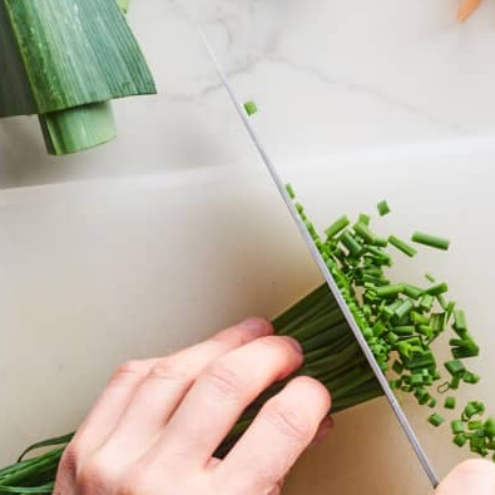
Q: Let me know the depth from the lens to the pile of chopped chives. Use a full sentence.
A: The range from the camera to the pile of chopped chives is 23.6 inches.
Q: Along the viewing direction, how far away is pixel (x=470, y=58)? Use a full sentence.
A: Looking through the camera, pixel (x=470, y=58) is about 25.5 inches away.
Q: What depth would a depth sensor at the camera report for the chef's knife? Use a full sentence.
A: The distance from the camera to the chef's knife is 23.4 inches.
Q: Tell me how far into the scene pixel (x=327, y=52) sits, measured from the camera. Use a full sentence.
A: The distance between the camera and pixel (x=327, y=52) comes out to 25.6 inches.
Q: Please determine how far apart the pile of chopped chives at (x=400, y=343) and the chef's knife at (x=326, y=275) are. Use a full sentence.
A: The estimated distance from the chef's knife at (x=326, y=275) to the pile of chopped chives at (x=400, y=343) is 1.5 inches.
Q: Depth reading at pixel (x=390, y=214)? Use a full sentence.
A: The camera is separated from pixel (x=390, y=214) by 25.6 inches.
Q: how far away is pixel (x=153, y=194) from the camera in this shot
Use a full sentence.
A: In camera coordinates, pixel (x=153, y=194) has a depth of 25.7 inches.
